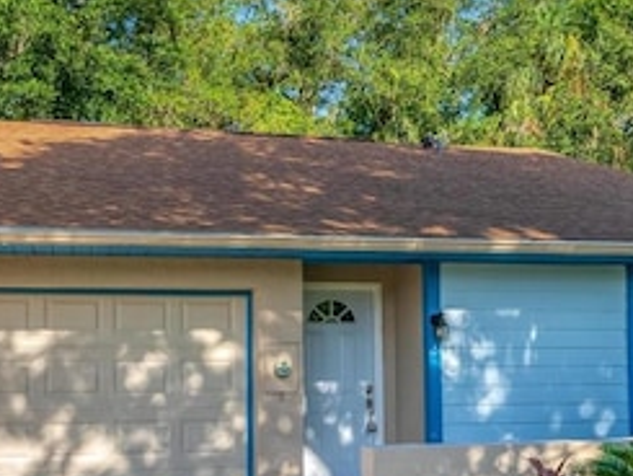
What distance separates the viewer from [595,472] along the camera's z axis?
18.2 feet

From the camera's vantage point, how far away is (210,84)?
21.2 m

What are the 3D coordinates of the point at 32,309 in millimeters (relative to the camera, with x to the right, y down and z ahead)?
(-2520, 625, 6875)

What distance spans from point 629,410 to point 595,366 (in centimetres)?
59

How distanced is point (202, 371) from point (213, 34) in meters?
16.7

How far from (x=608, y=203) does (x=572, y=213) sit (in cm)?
92

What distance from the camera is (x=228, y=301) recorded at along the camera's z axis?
24.3 ft

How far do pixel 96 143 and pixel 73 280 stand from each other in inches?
125

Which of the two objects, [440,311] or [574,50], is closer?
[440,311]

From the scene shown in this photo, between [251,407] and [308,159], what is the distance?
12.9ft

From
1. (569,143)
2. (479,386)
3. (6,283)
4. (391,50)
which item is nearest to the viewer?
(6,283)

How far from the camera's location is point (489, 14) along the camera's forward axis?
87.0ft

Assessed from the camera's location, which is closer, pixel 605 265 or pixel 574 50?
pixel 605 265

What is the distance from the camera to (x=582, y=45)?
2403cm

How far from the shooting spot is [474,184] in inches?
385

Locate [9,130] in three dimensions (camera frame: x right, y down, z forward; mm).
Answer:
(-3825, -1310, 9916)

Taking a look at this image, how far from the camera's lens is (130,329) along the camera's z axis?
7.11 m

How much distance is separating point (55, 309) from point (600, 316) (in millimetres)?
5390

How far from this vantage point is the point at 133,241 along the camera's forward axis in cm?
646

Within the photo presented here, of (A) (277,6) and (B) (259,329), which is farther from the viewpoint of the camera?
(A) (277,6)

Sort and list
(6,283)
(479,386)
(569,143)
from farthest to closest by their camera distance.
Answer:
(569,143), (479,386), (6,283)

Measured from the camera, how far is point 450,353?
7.93 metres

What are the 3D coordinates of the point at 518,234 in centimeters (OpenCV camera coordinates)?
(182, 1, 773)
